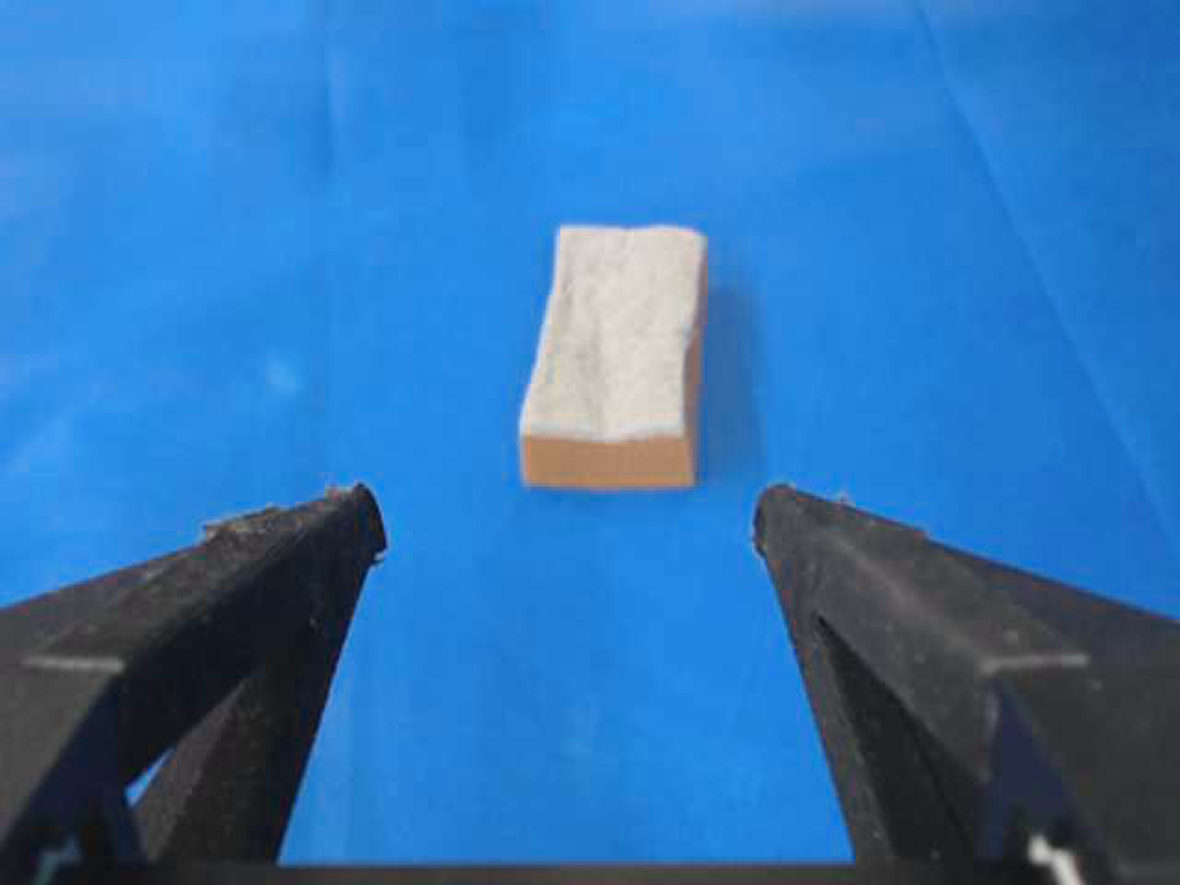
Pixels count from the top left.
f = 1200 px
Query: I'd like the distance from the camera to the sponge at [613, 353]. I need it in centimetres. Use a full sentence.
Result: The sponge at [613, 353] lies at roughly 41.3 cm from the camera.
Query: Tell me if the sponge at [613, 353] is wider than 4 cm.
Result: Yep
